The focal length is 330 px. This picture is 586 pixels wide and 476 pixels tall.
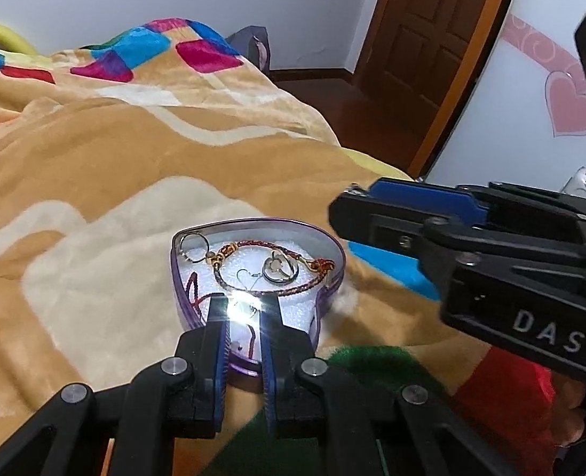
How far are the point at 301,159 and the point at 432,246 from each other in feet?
0.715

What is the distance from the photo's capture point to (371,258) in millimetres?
238

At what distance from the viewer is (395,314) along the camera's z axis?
205 millimetres

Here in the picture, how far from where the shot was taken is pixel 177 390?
7.1 centimetres

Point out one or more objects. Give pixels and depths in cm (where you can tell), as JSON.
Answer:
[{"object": "red-and-gold braided bracelet", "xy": [246, 251]}, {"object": "purple heart-shaped box", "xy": [329, 291], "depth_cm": 17.5}, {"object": "wooden door", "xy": [438, 0], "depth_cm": 131.1}]

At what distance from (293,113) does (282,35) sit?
53.35 inches

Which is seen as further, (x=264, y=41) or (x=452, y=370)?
(x=264, y=41)

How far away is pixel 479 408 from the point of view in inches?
6.57

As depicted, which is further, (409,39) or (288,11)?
(409,39)

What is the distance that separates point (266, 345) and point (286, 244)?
0.111 meters

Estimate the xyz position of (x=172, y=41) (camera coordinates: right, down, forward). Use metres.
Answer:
(-0.229, -0.390, 0.534)

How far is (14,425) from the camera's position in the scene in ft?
0.285

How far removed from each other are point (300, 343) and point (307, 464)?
90mm

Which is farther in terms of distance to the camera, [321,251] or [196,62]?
[196,62]

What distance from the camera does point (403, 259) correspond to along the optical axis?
0.242 m

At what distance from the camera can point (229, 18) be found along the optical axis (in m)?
1.278

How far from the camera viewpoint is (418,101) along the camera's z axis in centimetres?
170.6

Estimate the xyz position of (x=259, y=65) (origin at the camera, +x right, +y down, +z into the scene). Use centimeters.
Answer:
(-12.8, -74.0, 127.0)
